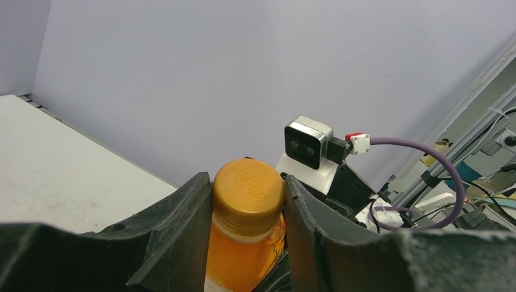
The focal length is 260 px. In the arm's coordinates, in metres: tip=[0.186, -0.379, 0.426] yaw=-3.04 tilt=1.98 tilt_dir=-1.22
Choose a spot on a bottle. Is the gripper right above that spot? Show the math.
Bottle: at (247, 191)
Where the gripper would land: (247, 179)
Offset right in the picture ≈ -0.001 m
Offset up in the picture ≈ -0.016 m
Picture right, in the arm's axes = (cos(yaw), sin(yaw)) = (cos(-3.04), sin(-3.04)) = (-0.995, -0.101)
Picture up, in the arm's axes = (-sin(yaw), cos(yaw)) = (0.101, -0.995)
Move = offset right × picture right + offset up × picture up = -0.001 × (-0.995, -0.101) + (-0.016) × (0.101, -0.995) = (-0.001, 0.016) m
Goal = tip + move = (0.186, -0.379) + (-0.001, 0.016) = (0.185, -0.363) m
Distance to move = √((-0.001)² + 0.016²) = 0.016 m
Lined up (within 0.02 m)? 0.016 < 0.02, so yes
